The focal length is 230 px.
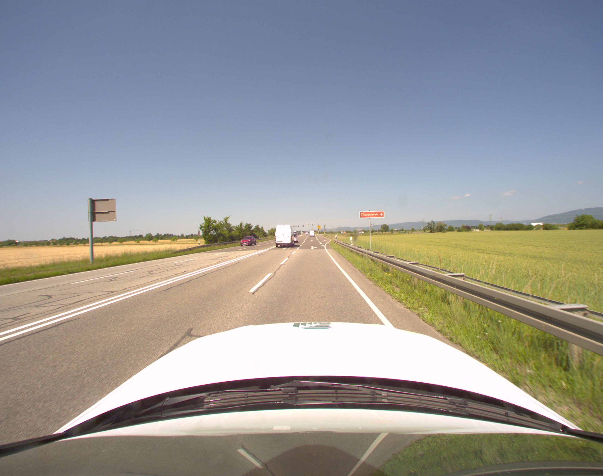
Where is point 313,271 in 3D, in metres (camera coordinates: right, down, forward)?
(0.51, 1.36, 9.80)

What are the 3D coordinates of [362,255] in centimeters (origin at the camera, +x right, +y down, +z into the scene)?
(329, 89, 1247)

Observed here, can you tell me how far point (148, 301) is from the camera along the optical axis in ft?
19.0

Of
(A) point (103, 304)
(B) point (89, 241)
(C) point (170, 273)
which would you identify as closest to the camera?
(A) point (103, 304)

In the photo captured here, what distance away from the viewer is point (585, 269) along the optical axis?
11074 mm

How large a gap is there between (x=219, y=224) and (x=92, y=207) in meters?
32.3

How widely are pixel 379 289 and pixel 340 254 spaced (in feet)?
37.0

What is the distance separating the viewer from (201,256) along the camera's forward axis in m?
20.0

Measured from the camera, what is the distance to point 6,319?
4.75 metres

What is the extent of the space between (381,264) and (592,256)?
1964cm

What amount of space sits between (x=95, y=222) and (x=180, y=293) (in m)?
18.8

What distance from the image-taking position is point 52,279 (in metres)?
10.8

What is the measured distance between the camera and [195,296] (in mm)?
6111

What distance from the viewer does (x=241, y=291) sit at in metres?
6.58

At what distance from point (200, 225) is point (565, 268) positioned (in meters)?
44.0

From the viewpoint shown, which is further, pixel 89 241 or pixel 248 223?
pixel 248 223

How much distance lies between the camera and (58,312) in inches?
198

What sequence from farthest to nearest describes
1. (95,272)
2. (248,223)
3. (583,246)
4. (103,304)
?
1. (248,223)
2. (583,246)
3. (95,272)
4. (103,304)

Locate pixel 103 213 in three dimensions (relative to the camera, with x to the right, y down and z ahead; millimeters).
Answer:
(-15945, -1980, 19414)

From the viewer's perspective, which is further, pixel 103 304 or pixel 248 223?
pixel 248 223

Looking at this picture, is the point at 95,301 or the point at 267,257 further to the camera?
the point at 267,257

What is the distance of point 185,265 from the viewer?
13134 millimetres

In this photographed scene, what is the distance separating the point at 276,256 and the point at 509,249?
24611 mm
